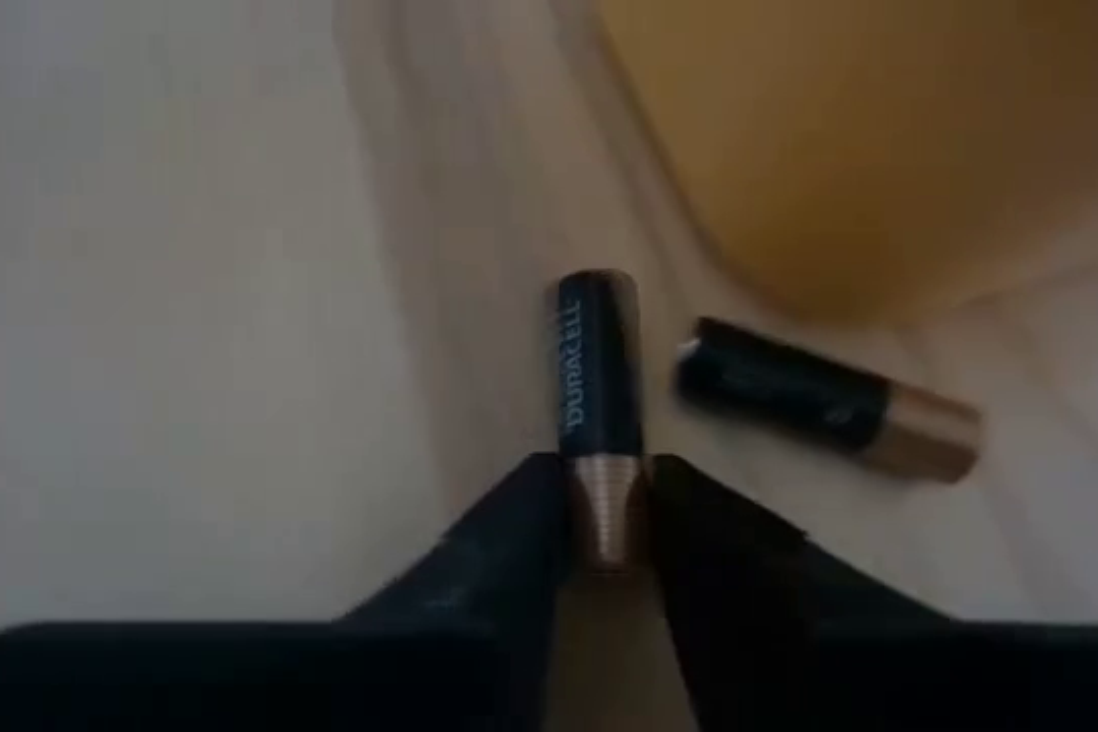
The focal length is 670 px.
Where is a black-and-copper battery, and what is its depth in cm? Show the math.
Position in the image: (745, 375)
Endpoints: (679, 354), (976, 453)
Size in pixels = sqrt((976 - 679)^2 + (453 - 354)^2) = 313 px
True size ≈ 4.7 cm
Distance = focal length * true size / size in pixels = 670 * 4.7 / 313 = 10.1 cm
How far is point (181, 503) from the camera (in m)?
0.100
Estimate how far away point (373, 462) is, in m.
0.103
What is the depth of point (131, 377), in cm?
10.6
